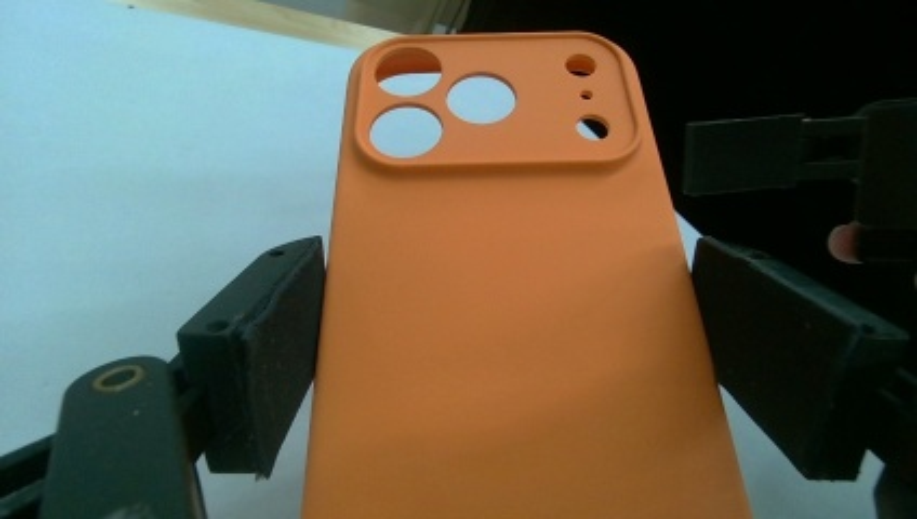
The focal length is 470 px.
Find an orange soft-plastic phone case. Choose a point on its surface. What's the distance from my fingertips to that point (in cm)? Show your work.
Where the fingertips would meet: pixel (500, 268), depth ~ 11.2 cm
Orange soft-plastic phone case: pixel (517, 394), depth ~ 7.5 cm
Ahead = object depth - fingertip depth = 7.5 - 11.2 = -3.7 cm
Right of the fingertips ~ 0.0 cm
Down from the fingertips ~ 1.9 cm
Total distance = sqrt(ahead**2 + right**2 + down**2) = sqrt((-3.7)**2 + 0.0**2 + 1.9**2) = 4.2 cm
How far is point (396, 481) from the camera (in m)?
0.071
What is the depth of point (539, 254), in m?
0.086
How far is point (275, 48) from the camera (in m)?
0.317
